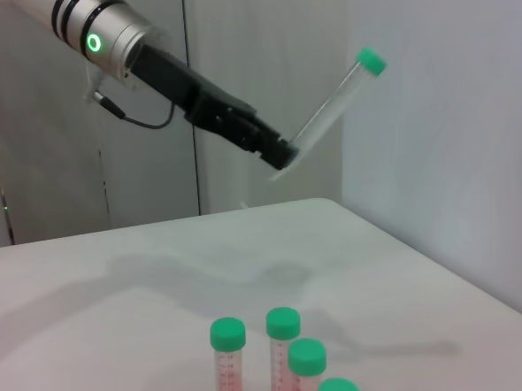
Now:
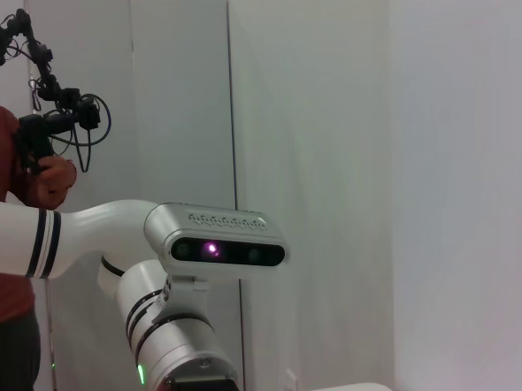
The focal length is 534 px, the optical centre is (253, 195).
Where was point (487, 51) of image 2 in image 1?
out of view
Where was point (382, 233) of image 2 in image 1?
[337, 58]
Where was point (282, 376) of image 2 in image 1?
[236, 208]
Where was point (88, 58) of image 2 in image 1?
out of view
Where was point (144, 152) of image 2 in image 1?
out of view
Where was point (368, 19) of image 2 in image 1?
out of view
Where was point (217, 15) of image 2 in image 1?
out of view
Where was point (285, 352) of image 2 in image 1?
[238, 186]
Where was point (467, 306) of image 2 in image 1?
[417, 113]
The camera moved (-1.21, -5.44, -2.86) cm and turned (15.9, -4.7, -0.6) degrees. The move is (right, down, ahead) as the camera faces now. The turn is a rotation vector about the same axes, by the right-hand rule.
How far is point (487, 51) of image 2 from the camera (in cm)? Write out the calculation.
In image 1: out of view, so can't triangulate
Estimated depth ~ 61.3 cm
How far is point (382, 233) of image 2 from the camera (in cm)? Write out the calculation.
In image 1: (337, 58)
Lens distortion: small
Corrected for the turn = (337, 58) rotated by (-15.9, 4.7, 0.6) degrees = (380, 209)
Disparity in y = 209 - 233 = -24 px
Pixels from centre = 209 - 195 = 14 px
Depth = (focal length * move down - pixels from centre * move ahead) / disparity = (534 * (-5.44) - 14 * (-2.86)) / (-24) = (-2904.96 - (-40.04)) / (-24) = -2864.92 / (-24) = 119.4 cm
